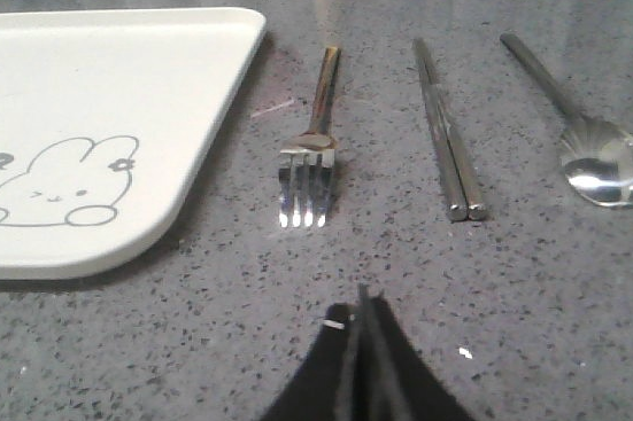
depth to the spoon located at 584,134 = 0.25 m.
the fork located at 311,153 in-plane TCP correction = 0.02 m left, 0.01 m up.
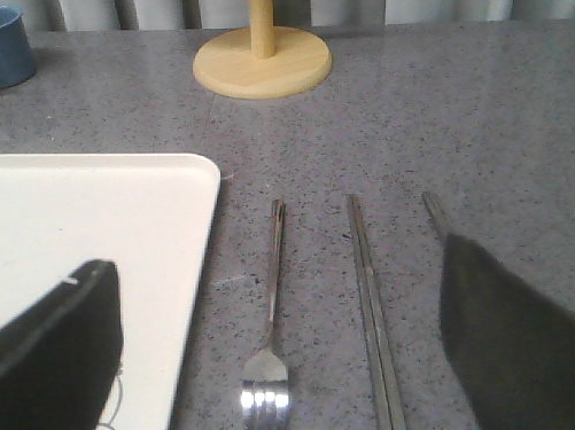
depth to the fork located at 271,315 = 0.34 m.
the fork located at 271,315 in-plane TCP correction = 0.01 m left, 0.15 m down.
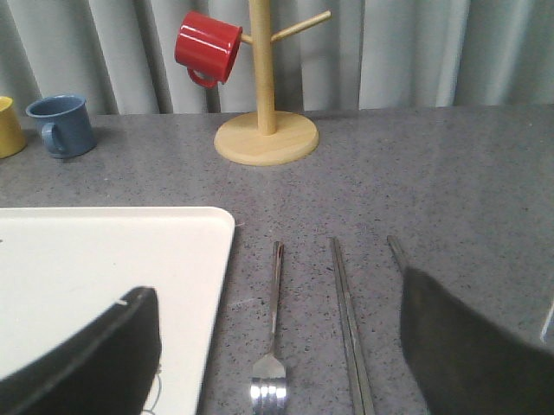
depth to the tray located at 104,258 = 0.42 m.
the silver fork located at 273,328 in-plane TCP correction = 0.01 m left, 0.15 m down.
